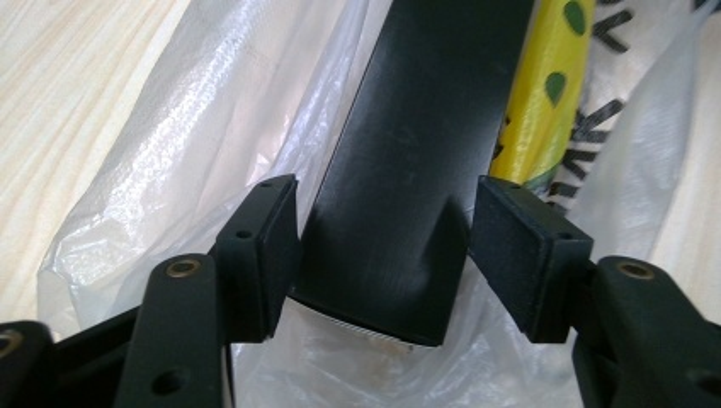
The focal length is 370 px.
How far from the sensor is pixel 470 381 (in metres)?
0.148

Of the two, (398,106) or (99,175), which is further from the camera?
(99,175)

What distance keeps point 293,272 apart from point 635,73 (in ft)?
0.636

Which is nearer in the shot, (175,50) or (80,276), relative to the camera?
(80,276)

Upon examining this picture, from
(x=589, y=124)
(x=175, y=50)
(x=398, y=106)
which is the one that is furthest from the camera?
(x=175, y=50)

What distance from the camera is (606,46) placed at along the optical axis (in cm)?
18.6

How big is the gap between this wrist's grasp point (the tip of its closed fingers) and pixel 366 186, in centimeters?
1.5

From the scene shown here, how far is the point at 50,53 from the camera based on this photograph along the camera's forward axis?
0.647 feet

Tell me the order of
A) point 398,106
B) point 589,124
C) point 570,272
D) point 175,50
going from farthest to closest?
1. point 175,50
2. point 589,124
3. point 398,106
4. point 570,272

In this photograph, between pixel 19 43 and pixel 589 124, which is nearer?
pixel 589 124

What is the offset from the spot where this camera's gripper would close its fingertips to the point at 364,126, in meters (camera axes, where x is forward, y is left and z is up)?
(0.007, 0.009, 0.032)

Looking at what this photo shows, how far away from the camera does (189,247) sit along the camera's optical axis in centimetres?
16.6

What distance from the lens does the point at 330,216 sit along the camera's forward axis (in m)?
0.110

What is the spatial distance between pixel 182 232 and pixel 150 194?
26 mm

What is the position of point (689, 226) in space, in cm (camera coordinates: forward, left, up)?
(15.9, -14.4, -1.0)

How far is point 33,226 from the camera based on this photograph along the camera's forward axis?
0.172 meters

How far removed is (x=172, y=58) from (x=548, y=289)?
0.206m

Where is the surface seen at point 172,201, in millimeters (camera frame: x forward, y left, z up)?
(173, 88, 1)

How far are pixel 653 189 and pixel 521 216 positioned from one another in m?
0.125

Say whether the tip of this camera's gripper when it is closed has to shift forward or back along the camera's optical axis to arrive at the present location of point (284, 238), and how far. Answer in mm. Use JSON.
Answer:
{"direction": "back", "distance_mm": 21}

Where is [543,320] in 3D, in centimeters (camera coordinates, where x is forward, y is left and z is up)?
(7.9, -4.0, -2.5)

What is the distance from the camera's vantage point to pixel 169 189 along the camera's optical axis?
6.88 inches

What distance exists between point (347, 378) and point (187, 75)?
0.167 meters

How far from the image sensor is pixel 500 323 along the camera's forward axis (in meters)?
0.153

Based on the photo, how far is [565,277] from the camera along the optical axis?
0.076m

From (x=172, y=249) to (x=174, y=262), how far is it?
104 millimetres

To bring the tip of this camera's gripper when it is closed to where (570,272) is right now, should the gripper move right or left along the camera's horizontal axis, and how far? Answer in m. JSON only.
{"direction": "right", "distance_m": 0.033}
